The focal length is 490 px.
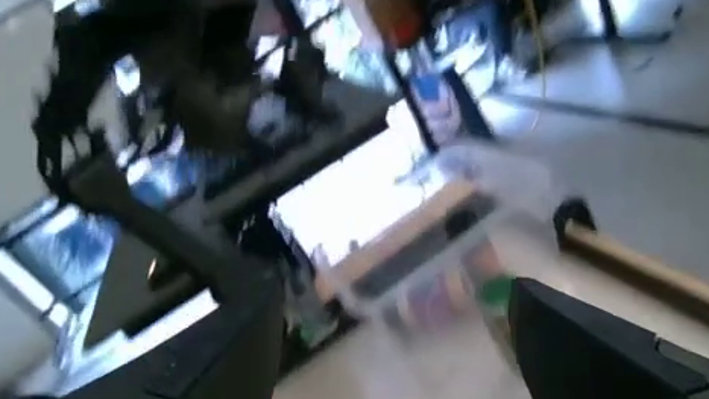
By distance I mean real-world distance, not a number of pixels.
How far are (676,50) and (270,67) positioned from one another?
2.853 metres

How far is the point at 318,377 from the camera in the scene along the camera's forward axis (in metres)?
0.651

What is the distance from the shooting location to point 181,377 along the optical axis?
0.207 ft

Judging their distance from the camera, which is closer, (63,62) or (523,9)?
(63,62)

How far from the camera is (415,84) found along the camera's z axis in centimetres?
272.2

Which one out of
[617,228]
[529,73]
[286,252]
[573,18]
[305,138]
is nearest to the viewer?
[286,252]

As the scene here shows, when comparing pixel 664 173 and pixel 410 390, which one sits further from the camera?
pixel 664 173

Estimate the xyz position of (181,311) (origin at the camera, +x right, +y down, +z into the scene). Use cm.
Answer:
(-34.0, 22.1, 96.7)

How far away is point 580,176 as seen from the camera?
212.8cm

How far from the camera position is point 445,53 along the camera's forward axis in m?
2.581

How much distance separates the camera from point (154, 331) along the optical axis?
0.982 metres

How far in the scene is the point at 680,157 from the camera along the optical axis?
191.4 cm

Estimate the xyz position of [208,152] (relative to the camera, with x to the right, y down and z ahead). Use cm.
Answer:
(-10.9, -3.5, 37.1)

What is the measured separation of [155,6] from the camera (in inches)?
15.52

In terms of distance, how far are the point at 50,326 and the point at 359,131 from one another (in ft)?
10.273

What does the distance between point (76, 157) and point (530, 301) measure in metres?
0.625

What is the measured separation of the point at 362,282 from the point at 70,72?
18.11 inches

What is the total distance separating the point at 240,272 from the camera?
0.640m

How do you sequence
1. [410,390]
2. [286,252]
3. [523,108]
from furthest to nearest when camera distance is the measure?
[523,108]
[286,252]
[410,390]

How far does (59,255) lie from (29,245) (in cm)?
17.9

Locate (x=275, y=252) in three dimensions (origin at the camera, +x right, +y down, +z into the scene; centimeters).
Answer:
(-14.8, 10.1, 93.2)

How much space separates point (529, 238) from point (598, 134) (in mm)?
1911

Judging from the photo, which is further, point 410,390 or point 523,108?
point 523,108
